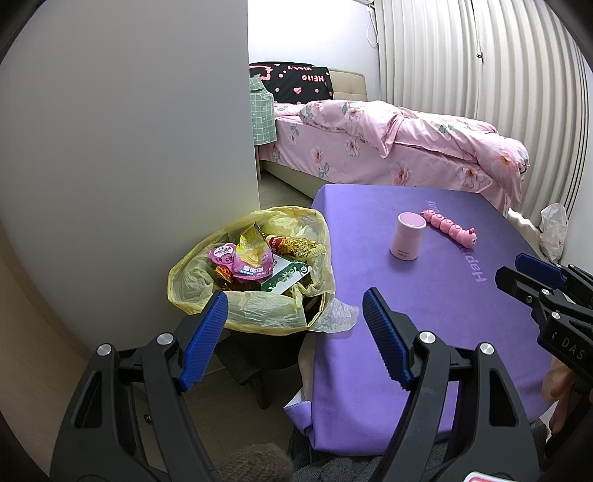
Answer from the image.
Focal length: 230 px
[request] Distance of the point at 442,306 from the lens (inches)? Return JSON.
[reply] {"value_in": 10.4}
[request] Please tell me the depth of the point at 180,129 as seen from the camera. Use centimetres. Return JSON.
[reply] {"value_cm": 28.5}
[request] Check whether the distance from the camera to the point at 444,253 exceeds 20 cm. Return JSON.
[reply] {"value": true}
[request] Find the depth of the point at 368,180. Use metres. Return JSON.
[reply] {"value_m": 1.041}
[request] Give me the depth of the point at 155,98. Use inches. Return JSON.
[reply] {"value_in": 9.3}
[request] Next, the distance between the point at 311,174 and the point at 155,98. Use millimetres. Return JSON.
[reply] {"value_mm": 1262}
